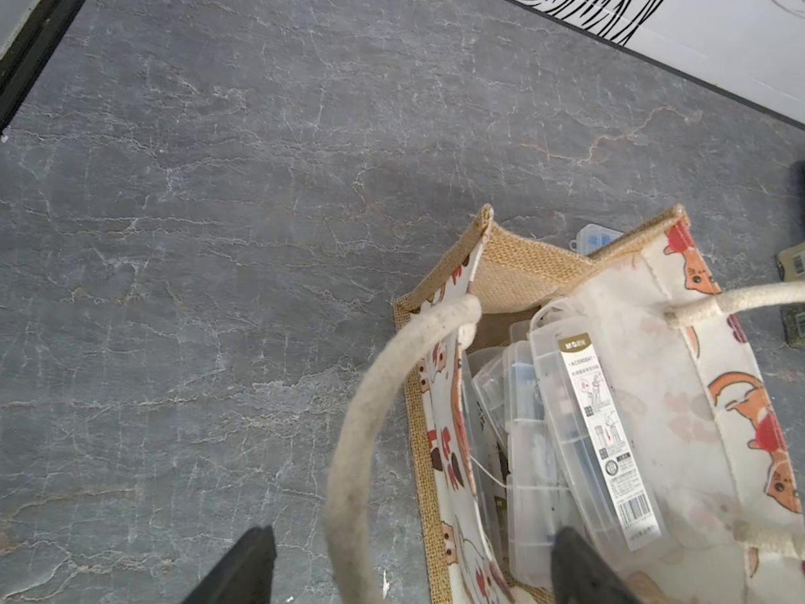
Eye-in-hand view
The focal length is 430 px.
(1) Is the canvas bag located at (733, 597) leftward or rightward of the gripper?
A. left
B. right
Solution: B
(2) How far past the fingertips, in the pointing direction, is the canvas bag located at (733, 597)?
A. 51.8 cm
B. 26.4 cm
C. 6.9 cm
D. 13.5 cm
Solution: C
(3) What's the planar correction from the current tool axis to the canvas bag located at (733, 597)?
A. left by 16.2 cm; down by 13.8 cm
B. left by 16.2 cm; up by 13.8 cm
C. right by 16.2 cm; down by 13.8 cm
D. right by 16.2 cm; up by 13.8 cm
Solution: C
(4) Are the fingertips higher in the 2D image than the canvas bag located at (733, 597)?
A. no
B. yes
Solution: B
